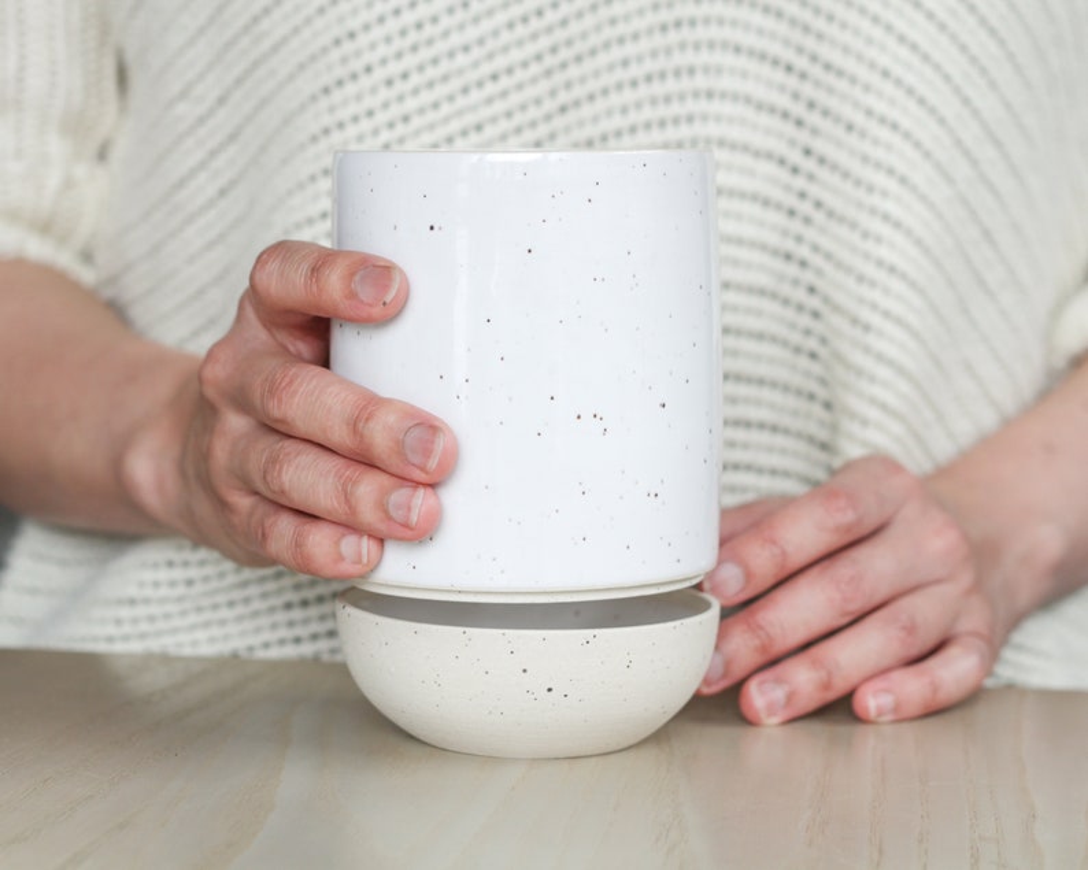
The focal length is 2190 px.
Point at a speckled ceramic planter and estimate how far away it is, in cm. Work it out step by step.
Location: (550, 365)
Edge pixels: (500, 155), (599, 595)
Size in the image = √((599 − 500)² + (595 − 155)²) = 451 px
Actual size ≈ 12.7 cm
Depth = focal length × actual size / size in the image = 2190 × 12.7 / 451 = 61.7 cm
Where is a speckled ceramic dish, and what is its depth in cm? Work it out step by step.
Location: (529, 669)
Edge pixels: (348, 666), (705, 669)
Size in the image = √((705 − 348)² + (669 − 666)²) = 357 px
Actual size ≈ 10.6 cm
Depth = focal length × actual size / size in the image = 2190 × 10.6 / 357 = 65.0 cm
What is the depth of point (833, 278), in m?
0.87
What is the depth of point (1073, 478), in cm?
87.3
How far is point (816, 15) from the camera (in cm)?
85.4
